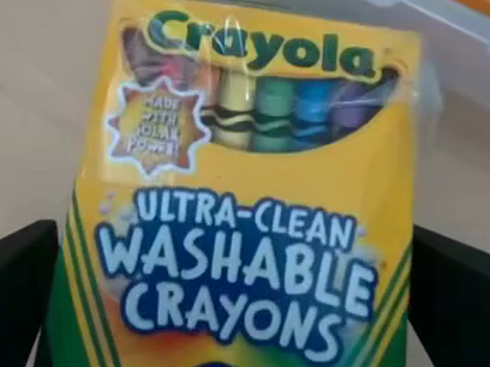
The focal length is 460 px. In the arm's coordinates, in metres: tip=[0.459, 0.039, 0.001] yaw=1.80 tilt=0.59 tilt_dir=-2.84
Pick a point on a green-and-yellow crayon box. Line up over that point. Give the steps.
Green-and-yellow crayon box: at (245, 189)
Spot straight below the gripper: (233, 240)
Error right in the image ≈ 0.001 m
Error up in the image ≈ 0.008 m
Image right, in the arm's axes = (cos(yaw), sin(yaw)) = (cos(1.80), sin(1.80)) = (-0.227, 0.974)
Image up, in the arm's axes = (-sin(yaw), cos(yaw)) = (-0.974, -0.227)
Move = error right · image right + error up · image up = 0.001 · (-0.227, 0.974) + 0.008 · (-0.974, -0.227) = (-0.008, -0.001) m
New position = tip + move = (0.459, 0.039) + (-0.008, -0.001) = (0.451, 0.038) m
Length of the move = √((-0.008)² + (-0.001)²) = 0.008 m
Lined up to begin with (within 0.02 m)? 0.008 < 0.02, so yes
